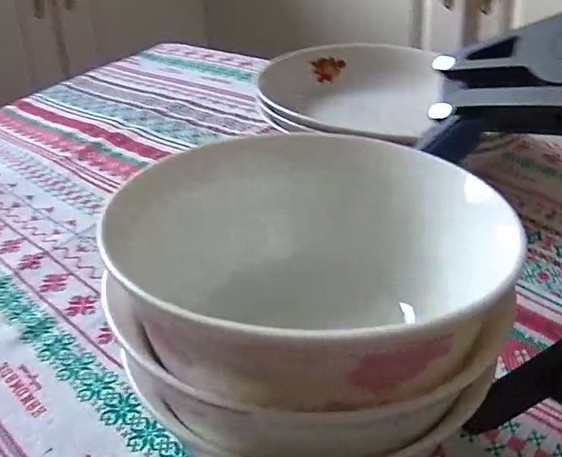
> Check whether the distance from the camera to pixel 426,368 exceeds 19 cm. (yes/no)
no
